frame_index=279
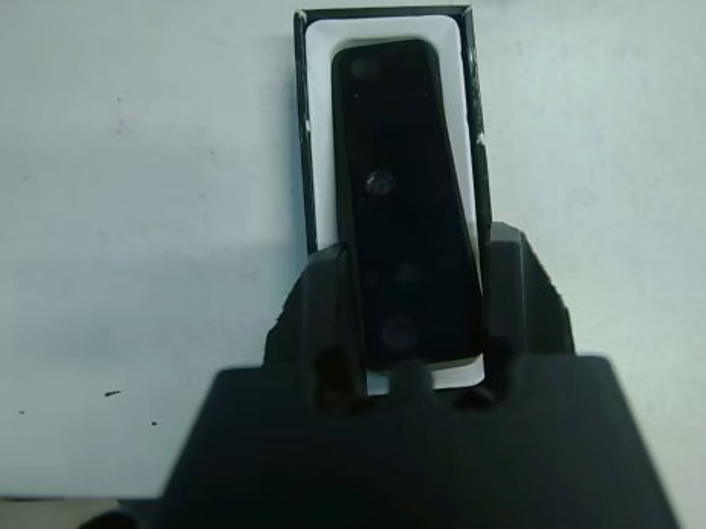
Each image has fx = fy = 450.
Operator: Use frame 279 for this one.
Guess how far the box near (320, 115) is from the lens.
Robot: Around 11.9 cm
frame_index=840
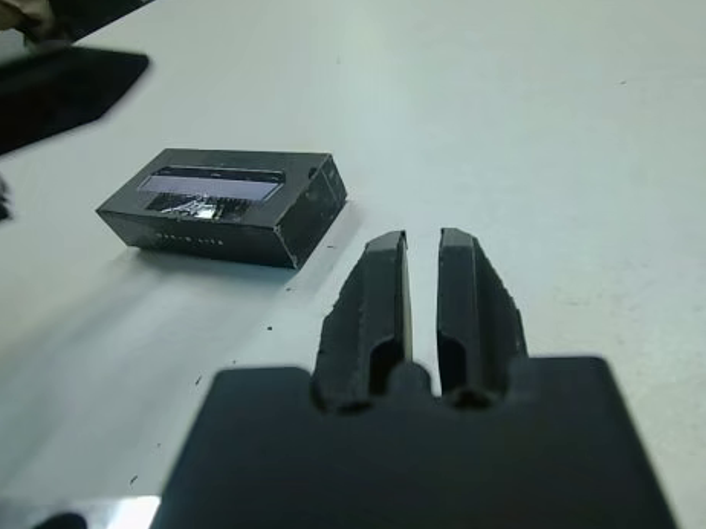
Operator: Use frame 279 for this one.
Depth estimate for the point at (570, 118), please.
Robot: Around 13.9 cm
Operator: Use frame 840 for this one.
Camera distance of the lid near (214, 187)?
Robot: Around 23.5 cm
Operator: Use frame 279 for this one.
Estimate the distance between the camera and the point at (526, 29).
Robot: Around 14.1 cm
